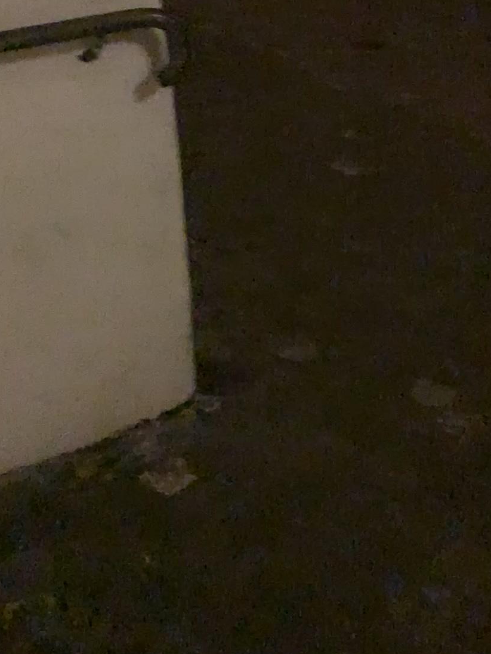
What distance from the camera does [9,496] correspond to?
192 centimetres

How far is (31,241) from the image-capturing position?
177 cm

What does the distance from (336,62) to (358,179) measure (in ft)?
4.41

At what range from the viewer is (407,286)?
248 centimetres

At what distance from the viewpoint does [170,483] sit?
1910 millimetres

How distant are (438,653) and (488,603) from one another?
0.44 feet

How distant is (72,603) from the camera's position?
1.70 metres

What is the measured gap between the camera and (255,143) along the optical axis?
3.38m

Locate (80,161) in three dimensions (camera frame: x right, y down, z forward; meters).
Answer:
(-0.30, -0.30, 1.72)

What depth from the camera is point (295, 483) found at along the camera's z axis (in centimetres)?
188

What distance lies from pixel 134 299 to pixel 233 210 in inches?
41.1

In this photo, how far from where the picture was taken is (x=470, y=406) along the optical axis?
2047 millimetres

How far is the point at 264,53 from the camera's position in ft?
14.4

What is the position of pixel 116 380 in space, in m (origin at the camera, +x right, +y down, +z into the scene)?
(-0.26, 0.11, 1.98)

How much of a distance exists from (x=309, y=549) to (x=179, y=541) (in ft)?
0.78

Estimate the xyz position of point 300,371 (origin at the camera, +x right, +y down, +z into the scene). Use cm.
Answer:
(13, 10, 218)
